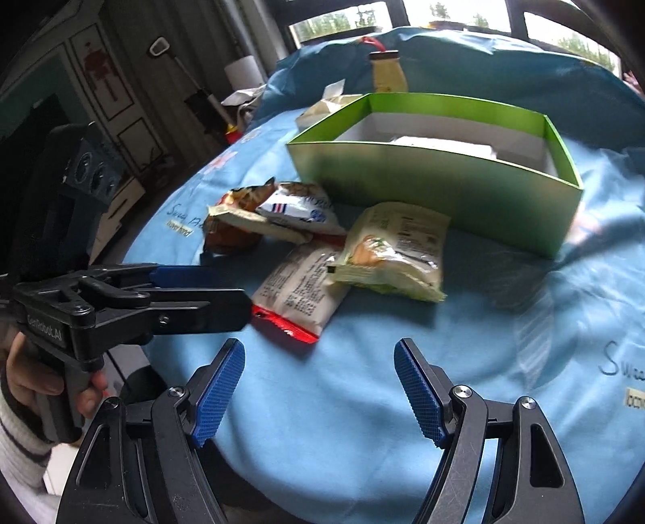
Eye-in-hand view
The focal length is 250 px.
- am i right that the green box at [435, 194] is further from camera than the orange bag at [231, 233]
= No.
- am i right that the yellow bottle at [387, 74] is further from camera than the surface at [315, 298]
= Yes.
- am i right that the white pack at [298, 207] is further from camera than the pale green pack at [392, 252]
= Yes.
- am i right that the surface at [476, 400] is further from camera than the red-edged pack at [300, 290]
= No.
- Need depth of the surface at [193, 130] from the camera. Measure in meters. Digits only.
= 1.621
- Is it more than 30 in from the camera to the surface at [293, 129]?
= No.
